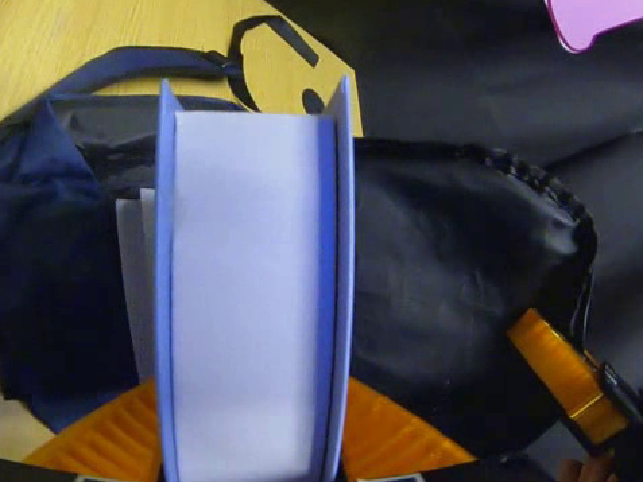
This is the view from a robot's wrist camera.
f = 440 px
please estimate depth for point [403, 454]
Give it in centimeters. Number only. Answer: 9.1
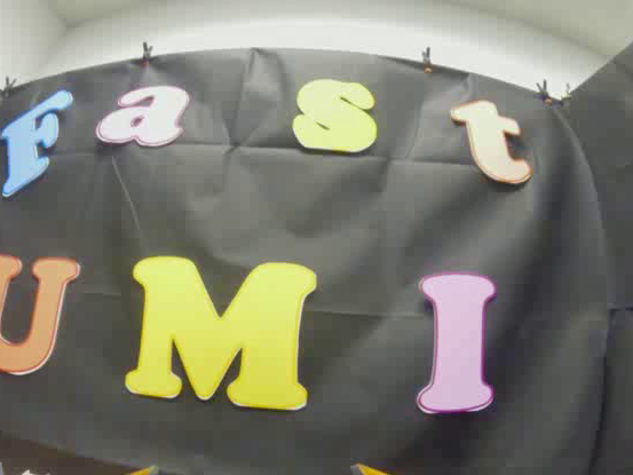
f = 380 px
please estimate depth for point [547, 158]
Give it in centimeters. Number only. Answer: 88.7
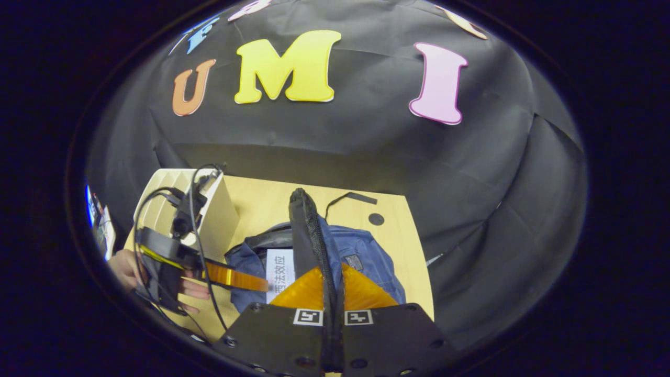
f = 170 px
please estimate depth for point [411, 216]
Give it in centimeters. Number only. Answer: 58.4
